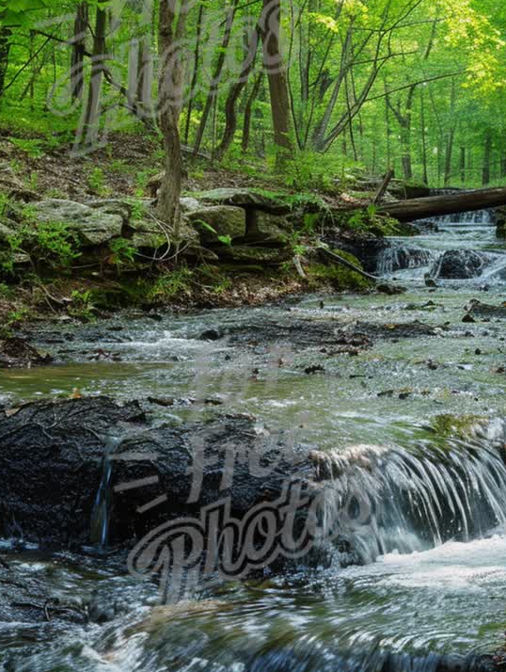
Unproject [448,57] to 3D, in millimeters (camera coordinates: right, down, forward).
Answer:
(7917, -11236, 34241)

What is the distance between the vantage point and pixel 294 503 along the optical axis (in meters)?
4.64

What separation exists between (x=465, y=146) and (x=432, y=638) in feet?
145

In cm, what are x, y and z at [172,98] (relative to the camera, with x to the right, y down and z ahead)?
(-92, -276, 1004)

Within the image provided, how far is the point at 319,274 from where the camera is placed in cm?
1294

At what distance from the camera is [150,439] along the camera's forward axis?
16.3 feet

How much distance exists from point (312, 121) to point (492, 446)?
79.9 ft

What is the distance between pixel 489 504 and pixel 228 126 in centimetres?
1384

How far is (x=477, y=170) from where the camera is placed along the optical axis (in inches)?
1940

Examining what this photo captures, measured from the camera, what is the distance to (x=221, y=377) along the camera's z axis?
6829 mm

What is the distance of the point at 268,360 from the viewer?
769 centimetres

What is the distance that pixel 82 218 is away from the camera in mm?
10099

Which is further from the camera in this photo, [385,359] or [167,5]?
[167,5]

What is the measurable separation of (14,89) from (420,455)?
15816mm

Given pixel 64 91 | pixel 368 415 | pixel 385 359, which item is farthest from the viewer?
pixel 64 91

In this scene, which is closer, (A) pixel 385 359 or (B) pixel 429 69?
(A) pixel 385 359

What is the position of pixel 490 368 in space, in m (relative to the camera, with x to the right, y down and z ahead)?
(2.04, 0.28, 7.12)

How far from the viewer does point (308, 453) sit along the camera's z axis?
192 inches

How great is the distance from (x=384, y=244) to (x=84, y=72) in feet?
22.5

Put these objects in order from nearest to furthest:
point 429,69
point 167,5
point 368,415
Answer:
point 368,415 < point 167,5 < point 429,69

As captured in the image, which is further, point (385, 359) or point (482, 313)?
point (482, 313)

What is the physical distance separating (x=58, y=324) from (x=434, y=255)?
24.4 feet

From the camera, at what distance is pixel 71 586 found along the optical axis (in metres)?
4.27
